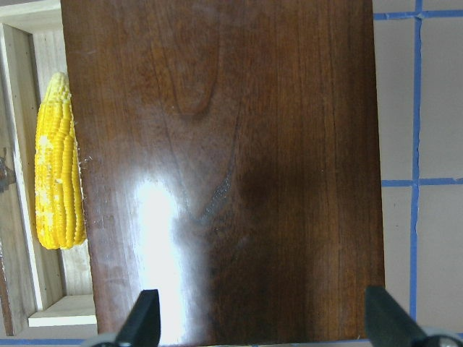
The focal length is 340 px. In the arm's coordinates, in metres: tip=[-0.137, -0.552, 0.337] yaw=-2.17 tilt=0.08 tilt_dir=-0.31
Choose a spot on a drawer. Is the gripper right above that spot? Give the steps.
Drawer: at (22, 108)
Spot straight below the gripper: (252, 235)
Offset right in the image ≈ -0.247 m
Offset up in the image ≈ 0.129 m
Image right, in the arm's axes = (cos(yaw), sin(yaw)) = (cos(-2.17), sin(-2.17)) = (-0.564, -0.826)
Image up, in the arm's axes = (-sin(yaw), cos(yaw)) = (0.826, -0.564)
Move = offset right × image right + offset up × image up = -0.247 × (-0.564, -0.826) + 0.129 × (0.826, -0.564) = (0.246, 0.131) m
Goal = tip + move = (-0.137, -0.552) + (0.246, 0.131) = (0.109, -0.421) m
Distance to move = √(0.246² + 0.131²) = 0.279 m
Lined up (within 0.02 m)? 0.279 ≥ 0.02, so no
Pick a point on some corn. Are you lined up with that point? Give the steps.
Corn: at (58, 174)
Spot straight below the gripper: (252, 235)
Offset right in the image ≈ -0.197 m
Offset up in the image ≈ 0.056 m
Image right, in the arm's axes = (cos(yaw), sin(yaw)) = (cos(-2.17), sin(-2.17)) = (-0.564, -0.826)
Image up, in the arm's axes = (-sin(yaw), cos(yaw)) = (0.826, -0.564)
Move = offset right × image right + offset up × image up = -0.197 × (-0.564, -0.826) + 0.056 × (0.826, -0.564) = (0.157, 0.131) m
Goal = tip + move = (-0.137, -0.552) + (0.157, 0.131) = (0.020, -0.421) m
Distance to move = √(0.157² + 0.131²) = 0.204 m
Lined up (within 0.02 m)? 0.204 ≥ 0.02, so no
